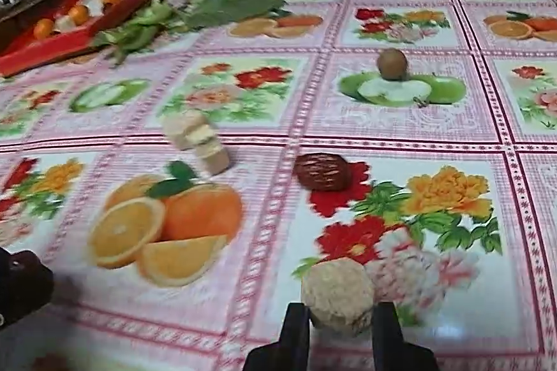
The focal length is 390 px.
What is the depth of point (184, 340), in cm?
13.4
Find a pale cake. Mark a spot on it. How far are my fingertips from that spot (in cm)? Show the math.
Where the fingertips would meet: at (340, 325), depth ≈ 12.9 cm
Pale cake: at (338, 297), depth ≈ 12.2 cm
Forward = object depth − fingertip depth = 12.2 − 12.9 = -0.7 cm
Right of the fingertips ≈ -0.1 cm
Down from the fingertips ≈ -1.1 cm
Straight-line distance = √(forward² + right² + down²) = √((-0.7)² + (-0.1)² + (-1.1)²) = 1.3 cm
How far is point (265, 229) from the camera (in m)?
0.167
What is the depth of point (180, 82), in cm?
26.0
